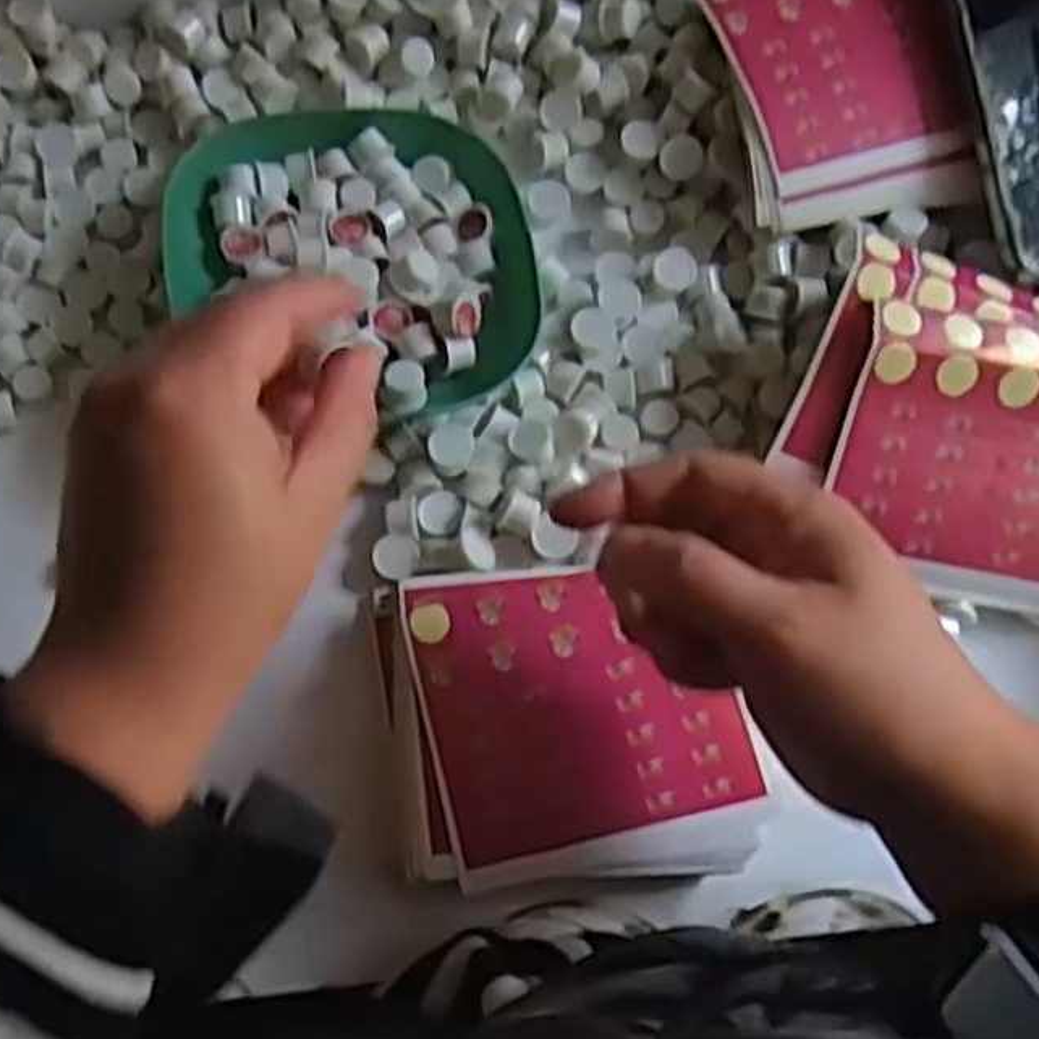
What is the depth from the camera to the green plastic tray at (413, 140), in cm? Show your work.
Edges: (159, 263), (537, 263)
Physical size across the line of sight ≈ 14.5 cm
Size in the image = 537 - 159 = 378 px
Focal length ≈ 1100 px
Depth = focal length · physical size / size in the image = 1100 · 14.5 / 378 = 42.2 cm
